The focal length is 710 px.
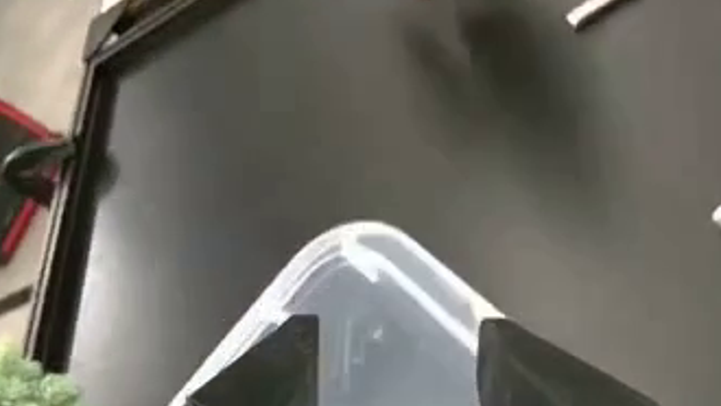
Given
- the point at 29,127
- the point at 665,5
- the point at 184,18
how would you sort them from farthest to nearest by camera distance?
the point at 29,127, the point at 184,18, the point at 665,5

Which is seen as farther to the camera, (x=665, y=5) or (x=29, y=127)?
(x=29, y=127)

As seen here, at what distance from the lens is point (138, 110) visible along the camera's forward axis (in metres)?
0.684

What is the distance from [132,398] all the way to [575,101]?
359 mm

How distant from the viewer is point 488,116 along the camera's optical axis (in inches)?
17.05

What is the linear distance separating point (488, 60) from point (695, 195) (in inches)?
6.49

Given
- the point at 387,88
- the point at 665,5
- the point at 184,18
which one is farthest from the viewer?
the point at 184,18

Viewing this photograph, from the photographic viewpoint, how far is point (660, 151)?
0.358 meters

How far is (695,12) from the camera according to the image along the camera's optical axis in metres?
0.386

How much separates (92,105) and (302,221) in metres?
0.348

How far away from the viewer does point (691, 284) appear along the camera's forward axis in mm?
319

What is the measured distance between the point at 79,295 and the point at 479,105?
1.240 ft

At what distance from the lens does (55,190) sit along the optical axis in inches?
26.09

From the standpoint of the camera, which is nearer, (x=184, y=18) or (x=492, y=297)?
(x=492, y=297)

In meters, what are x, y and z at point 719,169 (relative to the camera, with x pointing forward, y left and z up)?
(0.338, -0.169, 0.016)

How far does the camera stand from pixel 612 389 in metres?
0.080

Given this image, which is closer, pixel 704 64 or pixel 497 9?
pixel 704 64

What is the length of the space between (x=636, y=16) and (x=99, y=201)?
18.77 inches

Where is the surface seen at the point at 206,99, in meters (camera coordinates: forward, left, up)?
(0.622, 0.136, 0.091)

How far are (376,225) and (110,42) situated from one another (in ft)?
1.489

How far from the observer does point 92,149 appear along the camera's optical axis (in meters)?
0.689

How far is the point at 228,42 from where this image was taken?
2.112ft

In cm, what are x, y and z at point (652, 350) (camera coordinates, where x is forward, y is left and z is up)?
(31.6, -12.9, -6.6)
